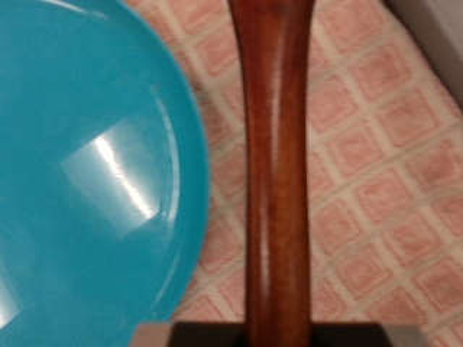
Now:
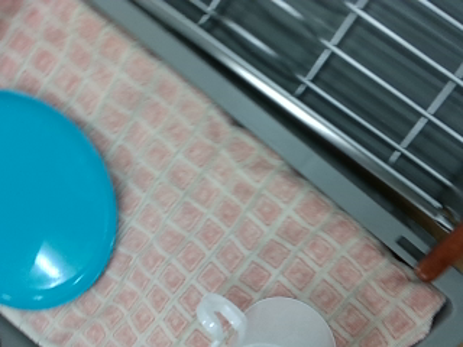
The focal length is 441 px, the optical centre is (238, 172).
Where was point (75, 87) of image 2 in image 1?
[195, 21]
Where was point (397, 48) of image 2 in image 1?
out of view
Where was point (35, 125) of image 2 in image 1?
[96, 63]
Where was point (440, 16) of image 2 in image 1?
out of view
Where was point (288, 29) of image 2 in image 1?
out of view
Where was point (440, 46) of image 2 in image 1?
out of view
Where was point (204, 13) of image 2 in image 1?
out of view
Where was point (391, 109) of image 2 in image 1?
out of view
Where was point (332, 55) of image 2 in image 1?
out of view
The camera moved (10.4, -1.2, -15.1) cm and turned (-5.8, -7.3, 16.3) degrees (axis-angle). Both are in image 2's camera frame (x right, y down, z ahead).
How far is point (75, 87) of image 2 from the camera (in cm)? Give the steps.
Same point in image 1: (195, 21)
Lens distortion: small
With the camera's turn undone = (195, 21) rotated by (5.8, 7.3, -16.3) degrees = (202, -17)
Shift in x = 202 - 75 = 127 px
Pixels from centre = 202 - 238 = -36 px
Depth = (focal length · move right - pixels from centre · move ahead) / shift = (441 · 10.4 - (-36) · (-15.1)) / 127 = (4586.4 - 543.6) / 127 = 4042.8 / 127 = 31.8 cm
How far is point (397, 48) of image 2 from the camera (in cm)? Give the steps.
Same point in image 1: out of view, so can't triangulate
Depth by eye ≈ 33.2 cm
